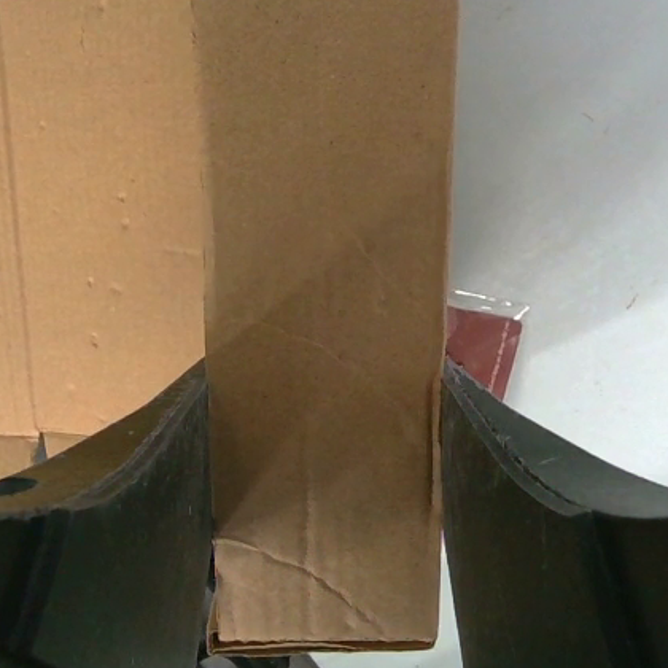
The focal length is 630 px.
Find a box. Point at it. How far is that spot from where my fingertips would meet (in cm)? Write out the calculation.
Where the fingertips would meet: pixel (327, 363), depth: about 14.9 cm
Box: pixel (328, 11), depth: about 12.1 cm
Forward = object depth - fingertip depth = 12.1 - 14.9 = -2.8 cm
Right of the fingertips: about 0.0 cm
Down from the fingertips: about -7.0 cm
Total distance = sqrt(forward^2 + right^2 + down^2) = sqrt((-2.8)^2 + 0.0^2 + (-7.0)^2) = 7.5 cm
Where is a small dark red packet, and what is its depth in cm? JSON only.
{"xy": [482, 341], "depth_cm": 24.2}
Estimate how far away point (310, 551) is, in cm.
13.7
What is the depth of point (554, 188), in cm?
22.9
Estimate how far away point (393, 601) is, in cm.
14.0
